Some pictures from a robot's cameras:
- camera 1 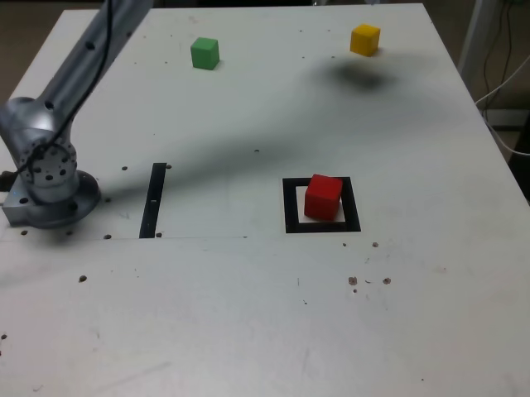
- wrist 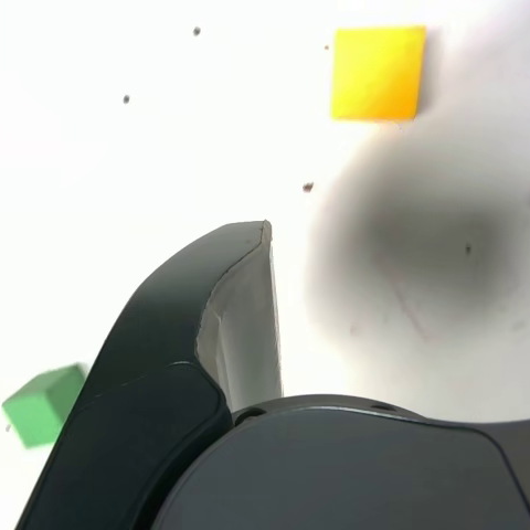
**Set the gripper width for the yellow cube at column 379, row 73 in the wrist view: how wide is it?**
4.0 centimetres

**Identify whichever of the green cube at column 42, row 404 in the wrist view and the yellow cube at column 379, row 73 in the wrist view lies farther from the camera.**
The green cube

